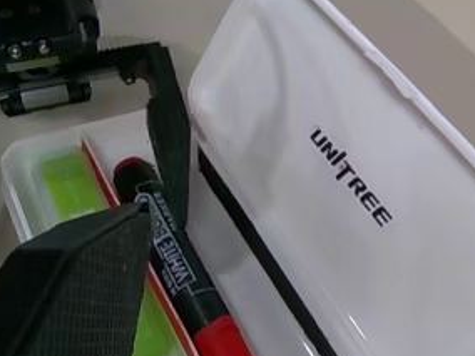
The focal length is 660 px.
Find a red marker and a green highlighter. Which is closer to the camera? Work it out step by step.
Red marker: at (193, 293), depth ≈ 25.1 cm
Green highlighter: at (74, 193), depth ≈ 28.9 cm
Depths: 25.1 < 28.9
Answer: red marker
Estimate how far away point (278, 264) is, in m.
0.282
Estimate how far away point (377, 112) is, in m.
0.248
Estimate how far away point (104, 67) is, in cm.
28.8
